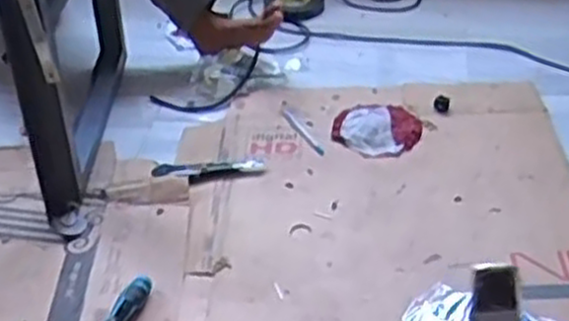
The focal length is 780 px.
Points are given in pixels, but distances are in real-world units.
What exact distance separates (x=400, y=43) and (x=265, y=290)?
764 mm

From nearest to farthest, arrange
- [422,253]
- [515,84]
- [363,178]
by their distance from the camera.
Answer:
[422,253]
[363,178]
[515,84]

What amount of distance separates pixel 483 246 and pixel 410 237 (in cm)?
11.4

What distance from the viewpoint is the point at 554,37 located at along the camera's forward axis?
1.586m

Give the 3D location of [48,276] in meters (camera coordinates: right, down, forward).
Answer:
(-0.340, 0.167, 1.197)

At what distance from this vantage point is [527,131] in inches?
54.09

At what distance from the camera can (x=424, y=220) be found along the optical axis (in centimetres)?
122.5

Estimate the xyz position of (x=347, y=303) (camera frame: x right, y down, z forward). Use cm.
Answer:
(9.0, 20.3, 111.4)

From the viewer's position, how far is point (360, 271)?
1.159 m

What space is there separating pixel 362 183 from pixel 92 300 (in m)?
0.457

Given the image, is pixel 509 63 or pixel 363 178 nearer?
pixel 363 178

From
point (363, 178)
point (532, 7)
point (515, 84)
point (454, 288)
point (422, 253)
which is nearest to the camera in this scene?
point (454, 288)

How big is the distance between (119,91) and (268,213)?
0.494 meters

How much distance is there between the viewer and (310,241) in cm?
121.6

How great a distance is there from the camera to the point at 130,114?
152.4 centimetres

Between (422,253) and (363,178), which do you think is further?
(363,178)

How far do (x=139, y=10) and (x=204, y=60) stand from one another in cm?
21.7

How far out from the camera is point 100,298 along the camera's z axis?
115.5 centimetres

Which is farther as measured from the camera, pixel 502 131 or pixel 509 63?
pixel 509 63

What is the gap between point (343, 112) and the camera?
4.820 feet

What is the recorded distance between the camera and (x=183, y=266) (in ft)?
3.859

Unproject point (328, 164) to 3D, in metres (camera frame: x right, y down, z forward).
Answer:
(0.078, 0.007, 1.359)

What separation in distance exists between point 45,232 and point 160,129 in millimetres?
301
